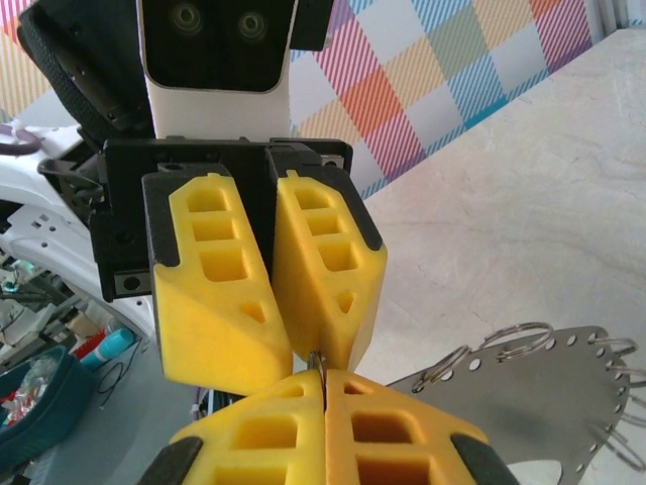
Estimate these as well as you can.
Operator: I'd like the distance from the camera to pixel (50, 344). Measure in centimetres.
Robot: 114.5 cm.
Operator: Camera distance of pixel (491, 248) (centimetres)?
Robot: 45.9 cm.
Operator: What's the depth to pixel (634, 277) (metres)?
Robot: 0.342 m.
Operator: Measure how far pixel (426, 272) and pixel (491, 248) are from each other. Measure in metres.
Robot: 0.080 m.
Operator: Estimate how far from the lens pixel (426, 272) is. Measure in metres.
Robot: 0.489 m.
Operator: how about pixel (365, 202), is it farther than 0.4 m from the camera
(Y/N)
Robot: Y.
